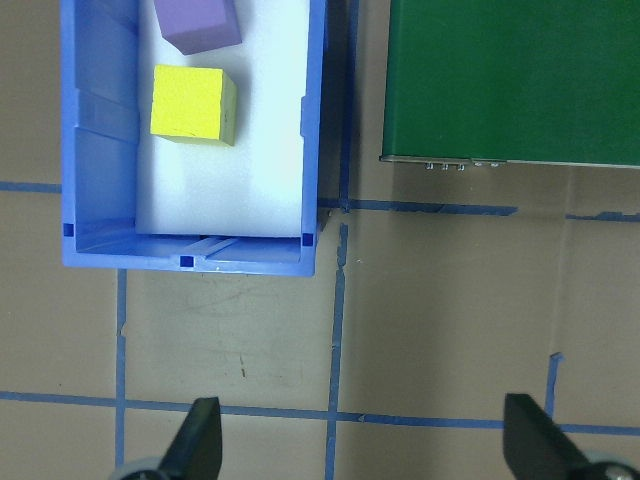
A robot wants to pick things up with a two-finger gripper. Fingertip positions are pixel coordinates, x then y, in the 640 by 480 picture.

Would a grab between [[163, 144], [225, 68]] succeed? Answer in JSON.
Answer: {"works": true}

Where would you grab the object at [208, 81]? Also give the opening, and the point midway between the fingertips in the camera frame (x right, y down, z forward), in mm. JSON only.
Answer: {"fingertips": [[194, 65], [196, 152]], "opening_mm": 79, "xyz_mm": [-118, -121, 426]}

